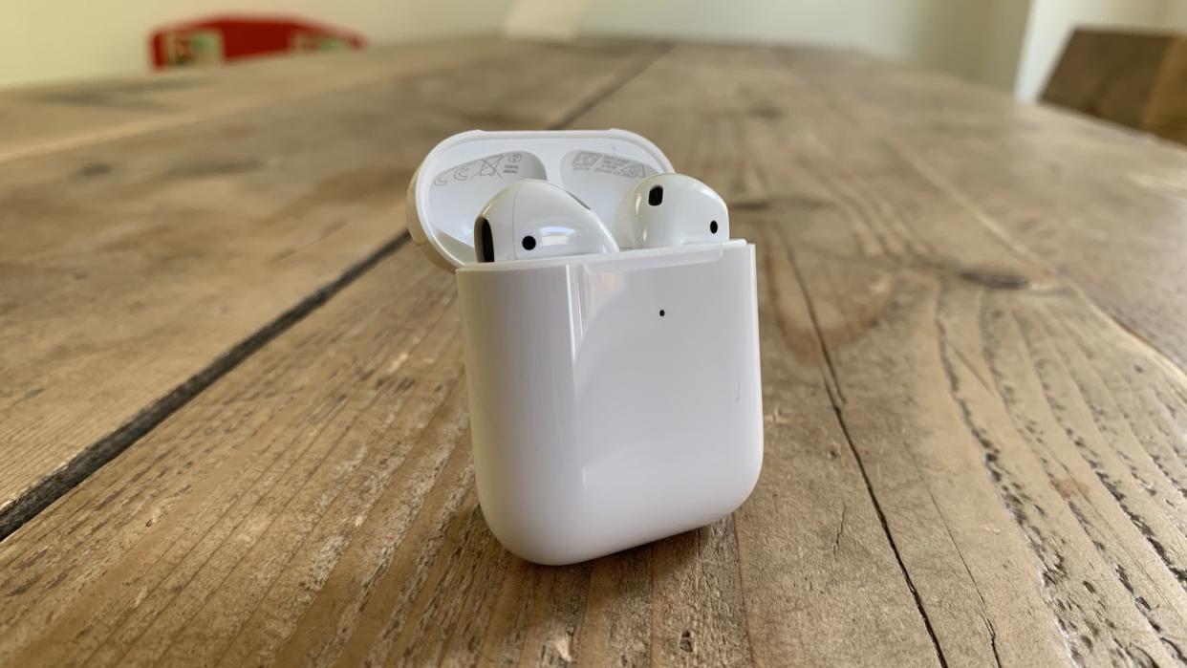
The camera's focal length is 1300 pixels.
### quick q: the open case lid farther from cam than the white earbud at [538, 225]?
a) Yes b) No
a

### What's the distance to the white charging case at [594, 357] from the camera position?
a) 178 millimetres b) 97 millimetres c) 53 millimetres
a

### what is distance of pixel [79, 441] to the camera
a) 322 millimetres b) 222 millimetres
b

### Pixel [123, 418]: less than 100 millimetres from camera?
a) Yes b) No
b

### Taking 400 millimetres as the threshold, is pixel [115, 543] beyond it from the camera?
a) Yes b) No
b

### how far is the white earbud at [538, 225] from the open case lid at [510, 162] in real life
a) 56 millimetres b) 32 millimetres c) 18 millimetres
b

### Depth to pixel [1154, 448], please.
a) 466 millimetres b) 112 millimetres c) 228 millimetres d) 950 millimetres
c

